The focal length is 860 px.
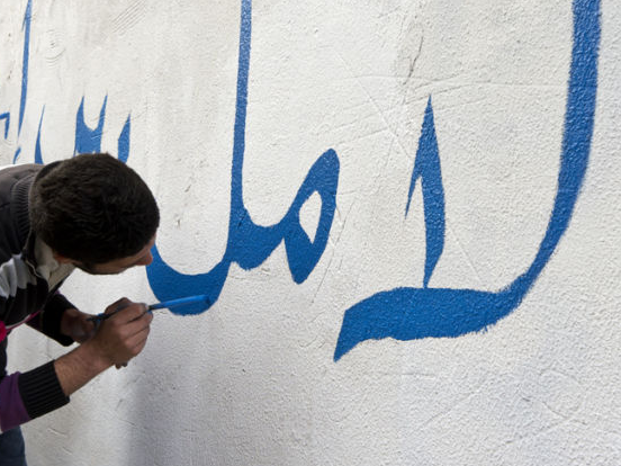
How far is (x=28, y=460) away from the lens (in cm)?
288

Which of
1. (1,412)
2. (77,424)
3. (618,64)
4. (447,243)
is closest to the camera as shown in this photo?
(618,64)

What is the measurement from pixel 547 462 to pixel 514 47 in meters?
0.58

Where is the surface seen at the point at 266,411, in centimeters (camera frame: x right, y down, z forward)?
(-9, 35, 174)

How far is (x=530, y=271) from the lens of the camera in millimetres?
1220

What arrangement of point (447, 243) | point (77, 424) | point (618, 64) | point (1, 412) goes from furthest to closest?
point (77, 424) > point (1, 412) > point (447, 243) > point (618, 64)

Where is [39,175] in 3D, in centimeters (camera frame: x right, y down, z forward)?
(-50, -11, 156)

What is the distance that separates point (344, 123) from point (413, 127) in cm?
18

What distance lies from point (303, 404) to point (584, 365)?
633 millimetres

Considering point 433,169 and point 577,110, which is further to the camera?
point 433,169

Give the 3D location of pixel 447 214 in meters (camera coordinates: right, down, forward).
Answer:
(0.21, -0.03, 1.35)

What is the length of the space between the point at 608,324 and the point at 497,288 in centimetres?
19

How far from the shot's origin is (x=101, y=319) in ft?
6.08

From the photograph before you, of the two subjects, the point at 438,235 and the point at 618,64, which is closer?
the point at 618,64

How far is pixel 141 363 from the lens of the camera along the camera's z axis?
7.22ft

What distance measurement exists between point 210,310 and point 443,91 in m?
0.83

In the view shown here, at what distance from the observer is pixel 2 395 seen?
1.66 meters

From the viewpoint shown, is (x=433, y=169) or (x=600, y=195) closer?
(x=600, y=195)

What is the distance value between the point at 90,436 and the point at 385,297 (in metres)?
1.32

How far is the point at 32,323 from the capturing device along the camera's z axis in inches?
79.3

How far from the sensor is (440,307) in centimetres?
136

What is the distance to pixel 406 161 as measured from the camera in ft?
4.66

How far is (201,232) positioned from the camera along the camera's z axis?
1.98m
